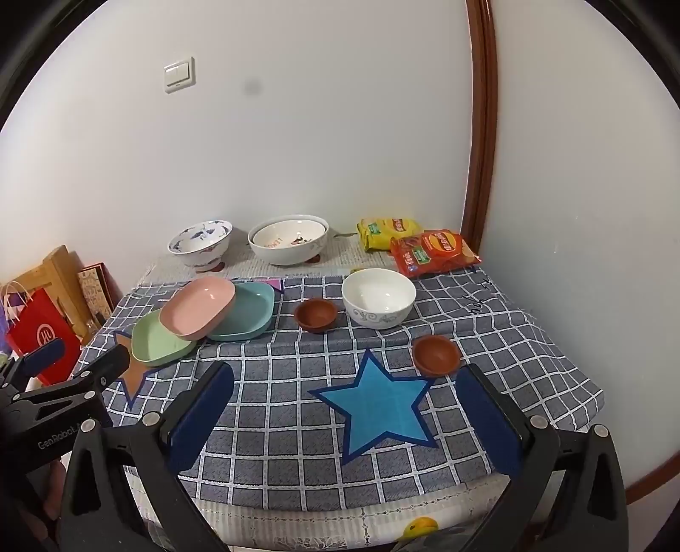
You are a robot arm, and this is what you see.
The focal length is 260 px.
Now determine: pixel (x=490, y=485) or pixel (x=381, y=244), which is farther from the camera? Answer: The farther one is pixel (x=381, y=244).
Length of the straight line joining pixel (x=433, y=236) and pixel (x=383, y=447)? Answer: Close to 448 mm.
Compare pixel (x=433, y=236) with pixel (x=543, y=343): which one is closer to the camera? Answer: That's pixel (x=543, y=343).
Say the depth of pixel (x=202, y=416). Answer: It's 75 mm away.
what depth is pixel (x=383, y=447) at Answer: 267 mm.
